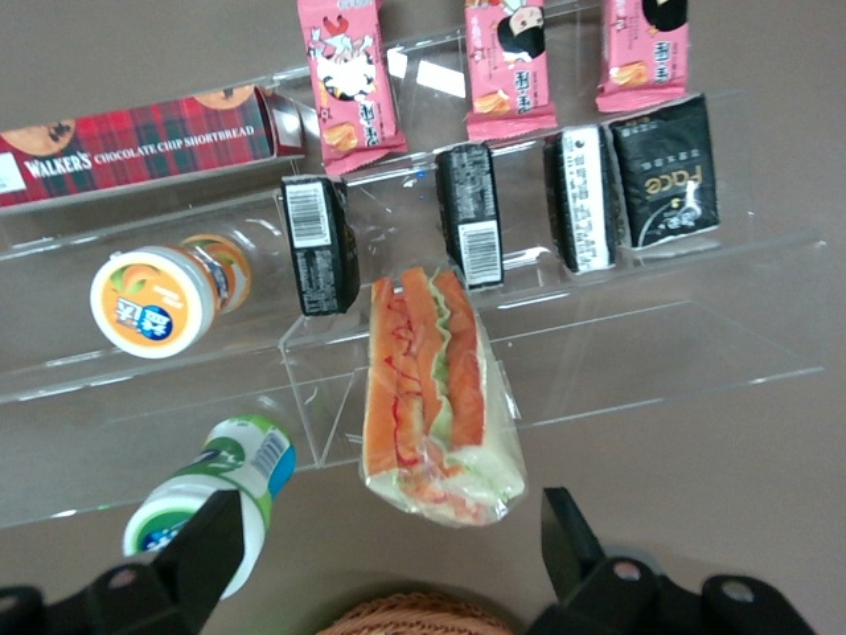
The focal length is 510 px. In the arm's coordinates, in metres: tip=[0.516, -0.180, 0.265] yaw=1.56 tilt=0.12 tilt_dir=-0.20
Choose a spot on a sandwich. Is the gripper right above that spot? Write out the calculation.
Sandwich: at (430, 397)
Where the gripper would land: (403, 448)
Offset right in the image ≈ 0.010 m
Offset up in the image ≈ 0.012 m
Image right, in the arm's axes = (cos(yaw), sin(yaw)) = (cos(1.56), sin(1.56)) = (0.011, 1.000)
Image up, in the arm's axes = (-sin(yaw), cos(yaw)) = (-1.000, 0.011)
Move = offset right × image right + offset up × image up = 0.010 × (0.011, 1.000) + 0.012 × (-1.000, 0.011) = (-0.012, 0.010) m
Target = tip + move = (0.516, -0.180) + (-0.012, 0.010) = (0.504, -0.170) m
Distance to move = √((-0.012)² + 0.010²) = 0.016 m
Lined up (within 0.02 m)? 0.016 < 0.02, so yes
